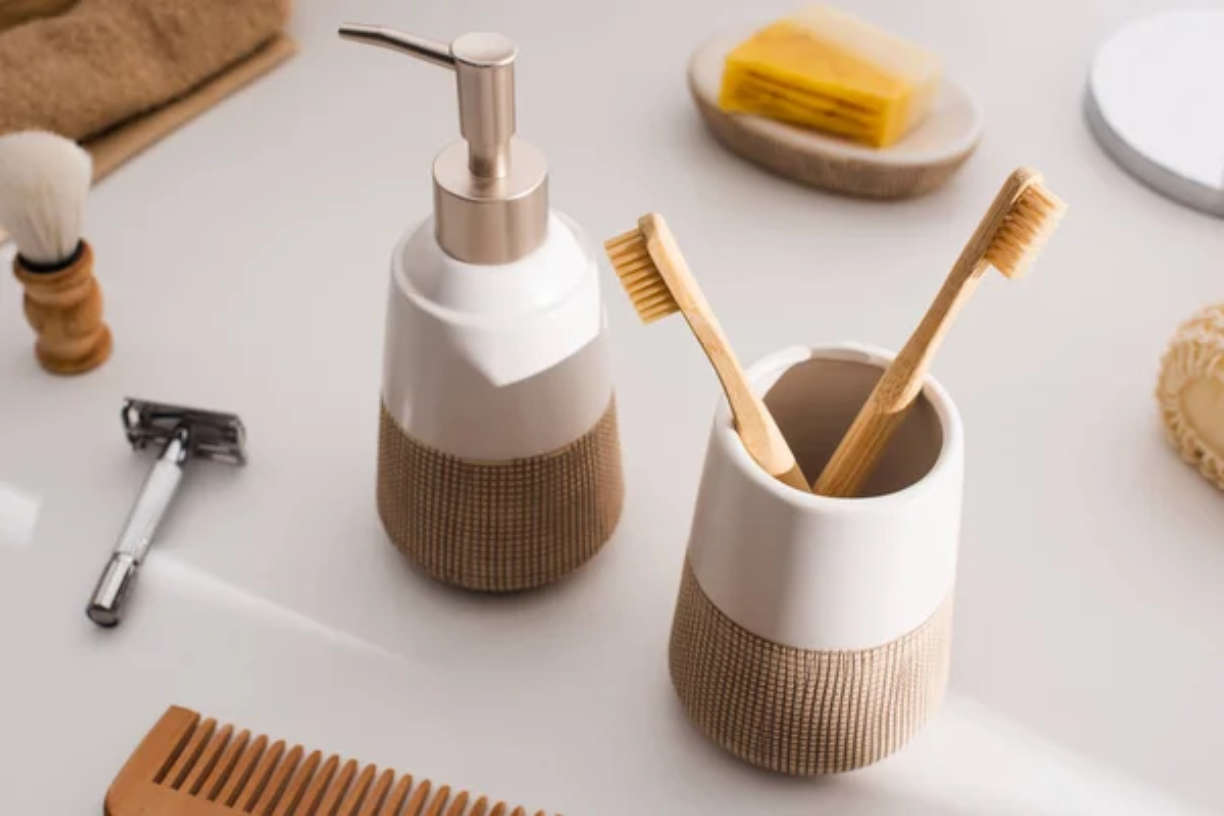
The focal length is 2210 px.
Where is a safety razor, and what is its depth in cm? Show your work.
Position in the image: (160, 484)
Endpoints: (94, 621), (196, 409)
Apparent size = √((196 - 94)² + (621 - 409)²) = 235 px
Actual size ≈ 8.0 cm
Depth = focal length × actual size / apparent size = 2210 × 8.0 / 235 = 75.2 cm
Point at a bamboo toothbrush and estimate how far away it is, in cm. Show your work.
Position in the image: (914, 360)
Endpoints: (825, 494), (1041, 180)
Apparent size = √((1041 - 825)² + (494 - 180)²) = 381 px
Actual size ≈ 10.6 cm
Depth = focal length × actual size / apparent size = 2210 × 10.6 / 381 = 61.5 cm
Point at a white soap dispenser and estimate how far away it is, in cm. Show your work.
Position in the image: (492, 355)
Endpoints: (472, 37), (508, 588)
Apparent size = √((508 - 472)² + (588 - 37)²) = 552 px
Actual size ≈ 16.5 cm
Depth = focal length × actual size / apparent size = 2210 × 16.5 / 552 = 66.1 cm
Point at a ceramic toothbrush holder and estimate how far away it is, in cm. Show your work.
Position in the image: (821, 578)
Endpoints: (788, 770), (861, 349)
Apparent size = √((861 - 788)² + (770 - 349)²) = 427 px
Actual size ≈ 12.2 cm
Depth = focal length × actual size / apparent size = 2210 × 12.2 / 427 = 63.1 cm
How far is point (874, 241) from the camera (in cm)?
88.4
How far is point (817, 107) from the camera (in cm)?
88.8
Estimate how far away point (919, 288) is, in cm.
86.1
